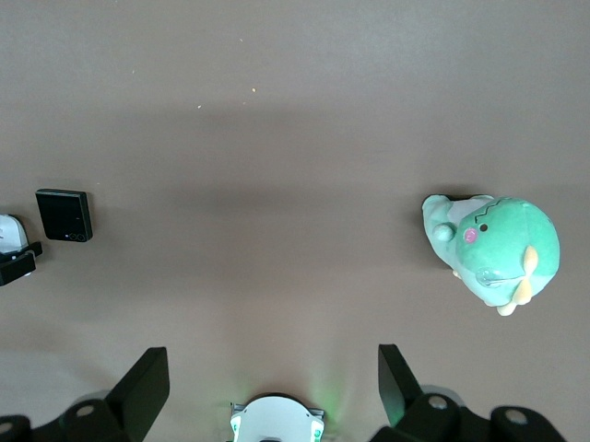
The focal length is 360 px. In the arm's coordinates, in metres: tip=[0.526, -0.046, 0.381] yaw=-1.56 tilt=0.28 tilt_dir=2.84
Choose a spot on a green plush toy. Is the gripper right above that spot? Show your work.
Green plush toy: pixel (499, 243)
Going straight down, the gripper lands at: (309, 165)
Offset right in the picture ≈ 0.205 m
Offset up in the picture ≈ -0.043 m
Picture right, in the arm's axes = (cos(yaw), sin(yaw)) = (cos(-1.56), sin(-1.56)) = (0.011, -1.000)
Picture up, in the arm's axes = (-sin(yaw), cos(yaw)) = (1.000, 0.011)
Move = offset right * picture right + offset up * picture up = 0.205 * (0.011, -1.000) + (-0.043) * (1.000, 0.011) = (-0.041, -0.205) m
Goal = tip + move = (0.526, -0.046) + (-0.041, -0.205) = (0.485, -0.251) m
Length of the move = sqrt((-0.041)^2 + (-0.205)^2) = 0.209 m
Lined up (within 0.02 m)? 0.209 >= 0.02, so no
